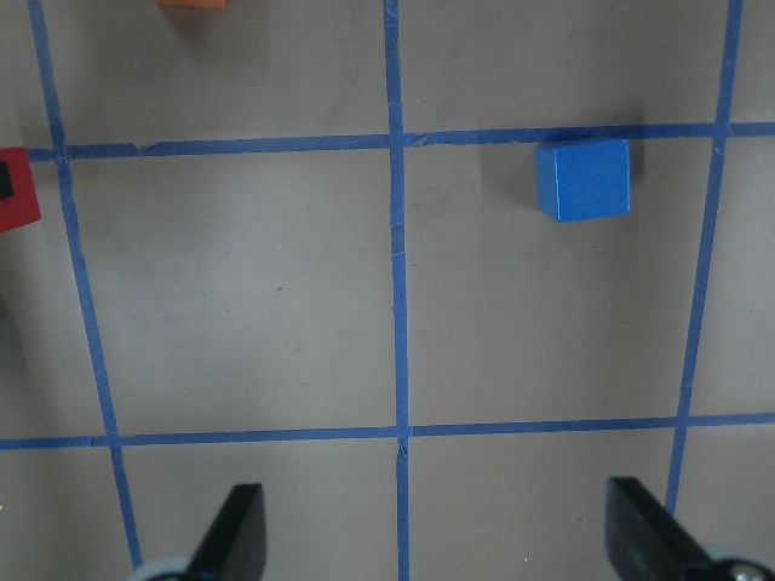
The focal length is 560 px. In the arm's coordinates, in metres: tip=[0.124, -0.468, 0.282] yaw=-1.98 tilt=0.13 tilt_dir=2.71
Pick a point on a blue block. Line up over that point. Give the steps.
Blue block: pixel (583, 174)
Where the gripper would land: (406, 282)
Offset right in the image ≈ 0.116 m
Offset up in the image ≈ 0.082 m
Image right, in the arm's axes = (cos(yaw), sin(yaw)) = (cos(-1.98), sin(-1.98)) = (-0.398, -0.917)
Image up, in the arm's axes = (-sin(yaw), cos(yaw)) = (0.917, -0.398)
Move = offset right × image right + offset up × image up = 0.116 × (-0.398, -0.917) + 0.082 × (0.917, -0.398) = (0.029, -0.139) m
Target = tip + move = (0.124, -0.468) + (0.029, -0.139) = (0.153, -0.607) m
Length of the move = √(0.029² + (-0.139)²) = 0.142 m
Already lined up (within 0.02 m)? 0.142 ≥ 0.02, so no
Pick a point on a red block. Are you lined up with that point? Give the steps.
Red block: pixel (19, 208)
Where the gripper would land: (406, 282)
Offset right in the image ≈ -0.252 m
Offset up in the image ≈ 0.068 m
Image right, in the arm's axes = (cos(yaw), sin(yaw)) = (cos(-1.98), sin(-1.98)) = (-0.398, -0.917)
Image up, in the arm's axes = (-sin(yaw), cos(yaw)) = (0.917, -0.398)
Move = offset right × image right + offset up × image up = -0.252 × (-0.398, -0.917) + 0.068 × (0.917, -0.398) = (0.163, 0.204) m
Target = tip + move = (0.124, -0.468) + (0.163, 0.204) = (0.287, -0.264) m
Length of the move = √(0.163² + 0.204²) = 0.261 m
Lined up (within 0.02 m)? 0.261 ≥ 0.02, so no
